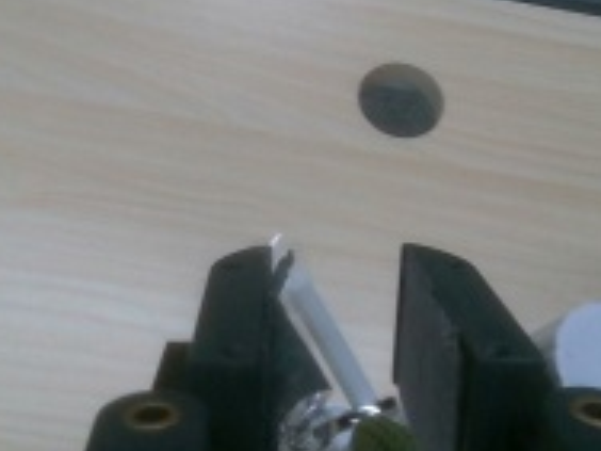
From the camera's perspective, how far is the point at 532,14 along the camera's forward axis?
437 mm

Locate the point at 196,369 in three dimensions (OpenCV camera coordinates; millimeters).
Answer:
(-11, 15, 74)

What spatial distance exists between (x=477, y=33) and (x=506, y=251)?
13.9 centimetres

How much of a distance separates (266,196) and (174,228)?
5.2cm

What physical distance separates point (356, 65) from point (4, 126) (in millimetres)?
199

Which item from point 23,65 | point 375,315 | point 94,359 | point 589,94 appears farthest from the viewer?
point 589,94

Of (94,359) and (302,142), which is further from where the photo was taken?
(302,142)

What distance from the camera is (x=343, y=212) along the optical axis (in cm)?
37.4

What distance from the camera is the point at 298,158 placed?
38.2cm

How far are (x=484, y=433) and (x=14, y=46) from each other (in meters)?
0.382

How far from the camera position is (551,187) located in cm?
39.4

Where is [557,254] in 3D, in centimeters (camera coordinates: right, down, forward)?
(13.8, 1.6, 37.9)

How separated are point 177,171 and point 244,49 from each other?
0.282ft

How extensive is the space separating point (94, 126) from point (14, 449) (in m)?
0.171

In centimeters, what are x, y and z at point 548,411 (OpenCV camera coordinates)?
(2.5, 1.9, 7.0)

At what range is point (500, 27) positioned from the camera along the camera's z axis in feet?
1.414

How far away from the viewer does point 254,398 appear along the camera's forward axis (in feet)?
0.241

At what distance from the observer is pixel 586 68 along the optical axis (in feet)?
1.400

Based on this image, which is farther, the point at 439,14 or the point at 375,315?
the point at 439,14

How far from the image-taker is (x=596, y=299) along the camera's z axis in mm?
371

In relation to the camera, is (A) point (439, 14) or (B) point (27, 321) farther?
(A) point (439, 14)

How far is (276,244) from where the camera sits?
14.28 inches

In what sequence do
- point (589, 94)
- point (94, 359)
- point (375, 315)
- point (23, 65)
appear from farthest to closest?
point (589, 94) → point (23, 65) → point (375, 315) → point (94, 359)
